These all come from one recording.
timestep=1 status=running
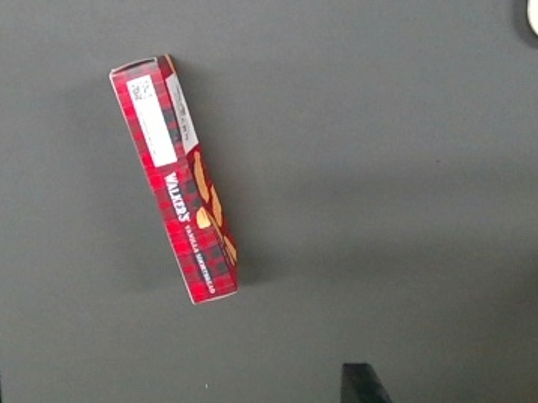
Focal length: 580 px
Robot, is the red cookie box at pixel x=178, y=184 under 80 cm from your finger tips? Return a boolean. true
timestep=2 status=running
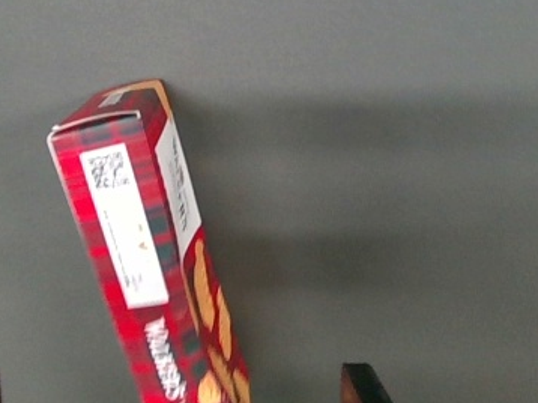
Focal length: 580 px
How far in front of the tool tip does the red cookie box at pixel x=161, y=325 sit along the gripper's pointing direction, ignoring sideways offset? around 10.0 cm
